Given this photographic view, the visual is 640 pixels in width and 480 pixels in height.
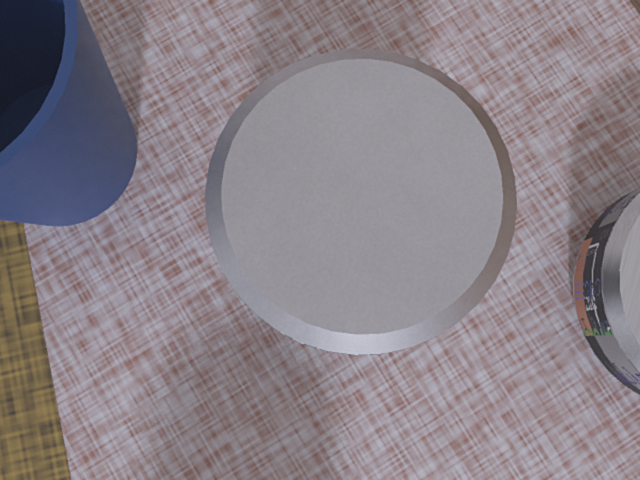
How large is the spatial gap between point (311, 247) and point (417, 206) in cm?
2.3

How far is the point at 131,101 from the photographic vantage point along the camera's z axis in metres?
0.272

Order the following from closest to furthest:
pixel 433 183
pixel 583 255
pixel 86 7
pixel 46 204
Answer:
pixel 433 183 < pixel 46 204 < pixel 583 255 < pixel 86 7

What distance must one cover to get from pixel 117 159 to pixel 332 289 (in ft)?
0.413

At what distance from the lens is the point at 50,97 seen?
164 mm

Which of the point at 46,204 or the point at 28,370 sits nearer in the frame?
the point at 46,204

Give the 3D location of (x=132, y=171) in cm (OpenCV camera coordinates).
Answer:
(-7.2, -2.6, 26.5)

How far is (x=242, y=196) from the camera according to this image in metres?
0.142

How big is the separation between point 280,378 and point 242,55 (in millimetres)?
127

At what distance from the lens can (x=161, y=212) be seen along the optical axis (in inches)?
10.46

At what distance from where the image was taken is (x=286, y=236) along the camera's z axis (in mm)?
141

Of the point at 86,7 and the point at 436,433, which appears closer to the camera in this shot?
the point at 436,433

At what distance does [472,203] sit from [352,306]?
0.107 feet

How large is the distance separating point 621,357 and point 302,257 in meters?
0.144

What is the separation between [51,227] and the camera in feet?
0.869

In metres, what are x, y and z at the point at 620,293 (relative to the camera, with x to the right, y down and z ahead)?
(0.098, 0.017, 0.227)

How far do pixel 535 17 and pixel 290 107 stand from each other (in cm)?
17.3

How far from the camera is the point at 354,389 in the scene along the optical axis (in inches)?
10.08

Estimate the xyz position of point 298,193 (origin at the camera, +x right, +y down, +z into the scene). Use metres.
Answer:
(-0.004, -0.010, 0.142)

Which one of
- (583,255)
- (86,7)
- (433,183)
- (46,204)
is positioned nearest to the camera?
(433,183)

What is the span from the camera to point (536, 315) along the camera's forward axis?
0.260m

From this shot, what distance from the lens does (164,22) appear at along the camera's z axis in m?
0.277

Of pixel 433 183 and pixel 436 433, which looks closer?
pixel 433 183
